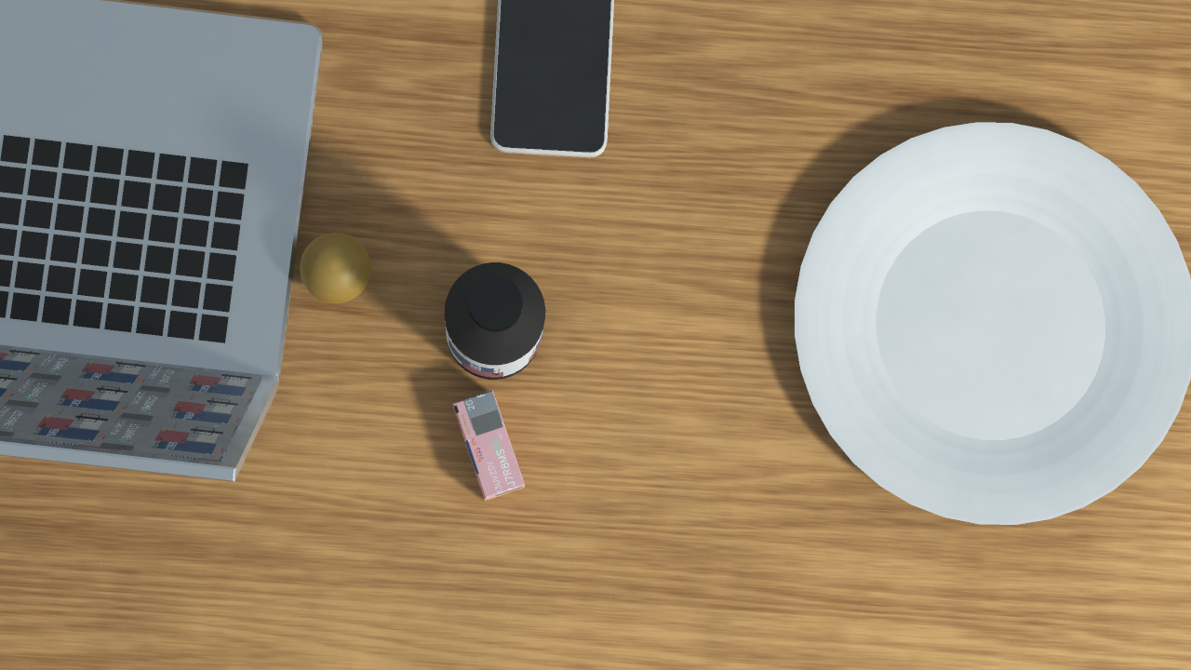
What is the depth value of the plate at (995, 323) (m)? 1.57
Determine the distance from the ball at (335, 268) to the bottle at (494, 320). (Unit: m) 0.14
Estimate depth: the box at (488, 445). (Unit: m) 1.53
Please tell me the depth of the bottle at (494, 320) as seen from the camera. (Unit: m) 1.42
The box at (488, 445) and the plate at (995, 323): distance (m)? 0.32
